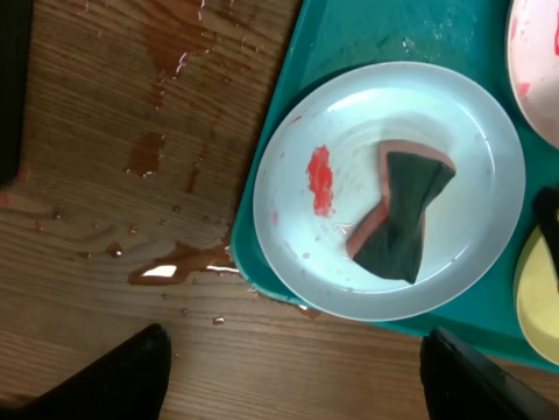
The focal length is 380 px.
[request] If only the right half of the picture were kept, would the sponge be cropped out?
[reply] No.
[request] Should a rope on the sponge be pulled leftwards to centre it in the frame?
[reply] Yes.
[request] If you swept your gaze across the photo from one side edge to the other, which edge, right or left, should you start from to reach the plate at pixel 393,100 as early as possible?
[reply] Right.
